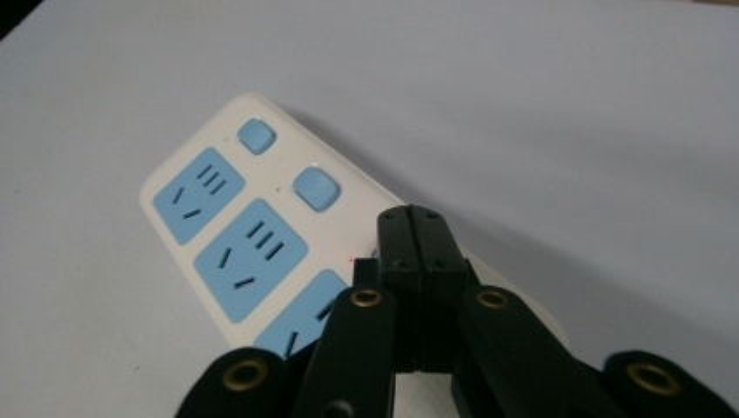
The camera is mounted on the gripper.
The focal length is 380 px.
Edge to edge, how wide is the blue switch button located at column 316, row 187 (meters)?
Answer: That'd be about 0.011 meters.
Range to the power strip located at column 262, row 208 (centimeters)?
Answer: Around 13.7 centimeters.
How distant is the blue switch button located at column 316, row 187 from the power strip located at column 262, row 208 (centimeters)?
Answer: That's roughly 2.2 centimeters.
